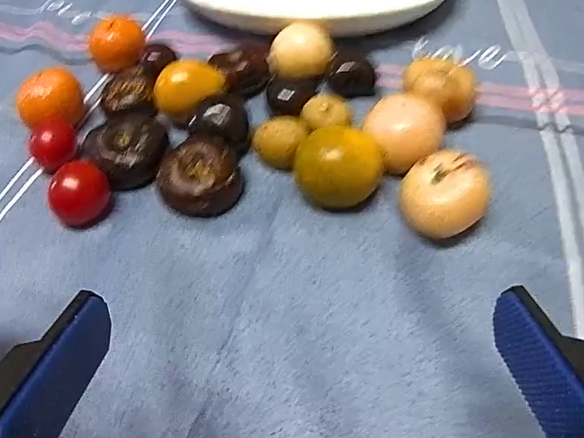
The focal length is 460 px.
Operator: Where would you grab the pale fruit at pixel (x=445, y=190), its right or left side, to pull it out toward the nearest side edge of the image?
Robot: right
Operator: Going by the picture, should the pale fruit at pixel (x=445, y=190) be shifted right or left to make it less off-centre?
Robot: left
